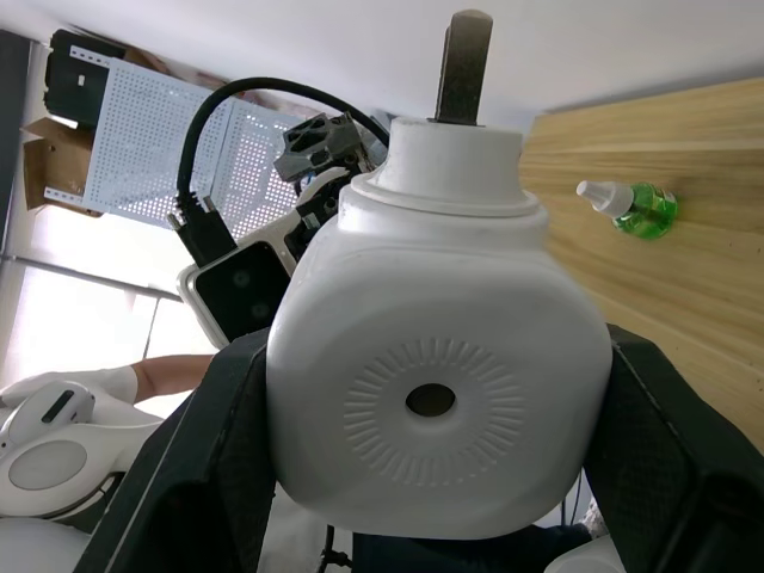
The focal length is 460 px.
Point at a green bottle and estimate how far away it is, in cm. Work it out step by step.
Position in the image: (640, 209)
Opposite edges: (577, 188), (673, 220)
Apparent span = sqrt((673 - 577)^2 + (220 - 188)^2) = 101 px
Real span ≈ 8.3 cm
Distance from the camera = focal length * real span / apparent span = 460 * 8.3 / 101 = 37.8 cm
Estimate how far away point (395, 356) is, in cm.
7.2
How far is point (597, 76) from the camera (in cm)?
46.8
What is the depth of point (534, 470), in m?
0.080
